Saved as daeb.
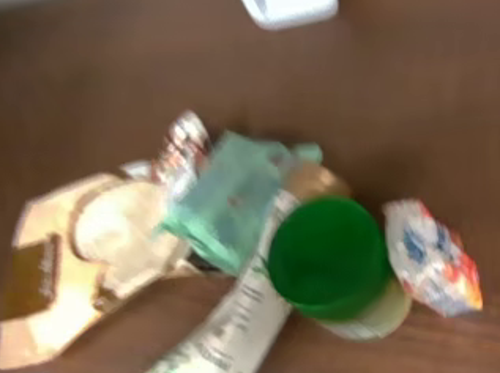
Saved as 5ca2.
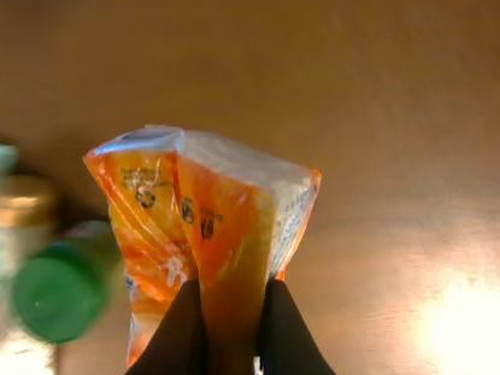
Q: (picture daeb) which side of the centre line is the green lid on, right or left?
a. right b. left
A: a.
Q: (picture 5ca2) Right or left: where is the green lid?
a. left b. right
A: a.
